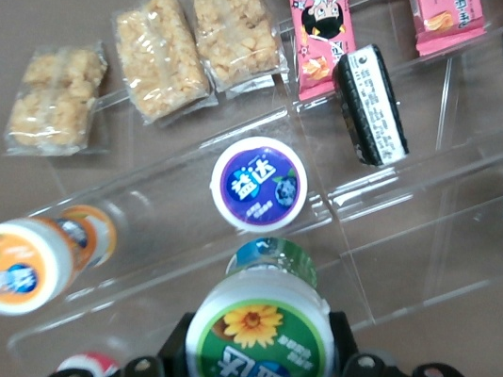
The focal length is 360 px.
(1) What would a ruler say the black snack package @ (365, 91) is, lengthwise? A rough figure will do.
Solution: 7 cm
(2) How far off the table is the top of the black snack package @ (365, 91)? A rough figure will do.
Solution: 14 cm
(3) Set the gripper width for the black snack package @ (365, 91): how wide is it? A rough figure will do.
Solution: 4 cm
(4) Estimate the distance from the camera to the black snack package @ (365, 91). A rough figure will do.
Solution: 23 cm
